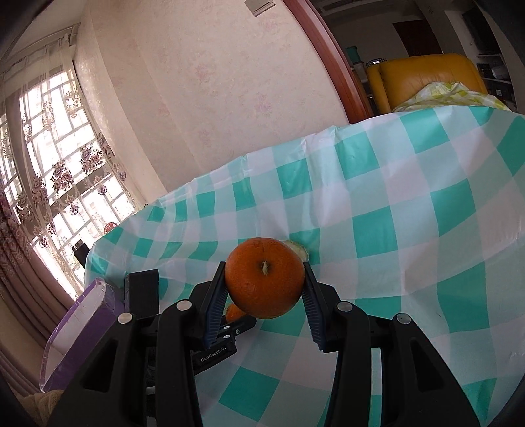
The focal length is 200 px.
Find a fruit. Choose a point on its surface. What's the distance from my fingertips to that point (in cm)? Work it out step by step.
Where the fingertips would meet: at (265, 273), depth: about 12.9 cm
Fruit: at (263, 273), depth: about 9.5 cm
Forward = object depth - fingertip depth = 9.5 - 12.9 = -3.4 cm
Right of the fingertips: about -0.1 cm
Down from the fingertips: about -1.0 cm
Total distance = sqrt(forward^2 + right^2 + down^2) = sqrt((-3.4)^2 + (-0.1)^2 + (-1.0)^2) = 3.5 cm
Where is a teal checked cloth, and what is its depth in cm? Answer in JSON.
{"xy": [405, 209], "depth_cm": 20.4}
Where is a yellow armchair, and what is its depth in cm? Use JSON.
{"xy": [394, 80], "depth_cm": 75.2}
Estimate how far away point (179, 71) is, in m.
0.698
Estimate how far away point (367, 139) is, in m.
0.244
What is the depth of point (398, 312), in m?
0.165
